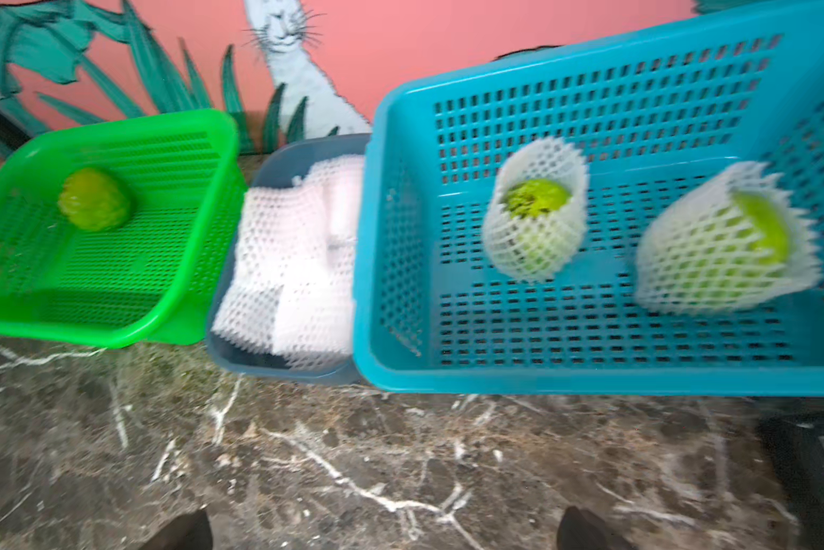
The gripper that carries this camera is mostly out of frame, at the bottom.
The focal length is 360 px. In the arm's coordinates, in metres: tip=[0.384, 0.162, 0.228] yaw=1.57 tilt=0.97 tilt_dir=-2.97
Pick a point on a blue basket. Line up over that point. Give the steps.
Blue basket: at (765, 81)
Going straight down, the gripper lands at: (446, 532)
Offset right in the picture: about 0.277 m
Offset up in the picture: about 0.292 m
Picture right, in the arm's axes = (cos(yaw), sin(yaw)) = (cos(1.57), sin(1.57)) = (0.001, 1.000)
Picture up, in the arm's axes = (-sin(yaw), cos(yaw)) = (-1.000, 0.001)
Move = offset right * picture right + offset up * picture up = 0.277 * (0.001, 1.000) + 0.292 * (-1.000, 0.001) = (-0.292, 0.277) m
Target = tip + move = (0.384, 0.162) + (-0.292, 0.277) = (0.092, 0.439) m
Distance to move = sqrt((-0.292)^2 + 0.277^2) = 0.402 m
Already lined up (within 0.02 m)? 0.402 >= 0.02, so no
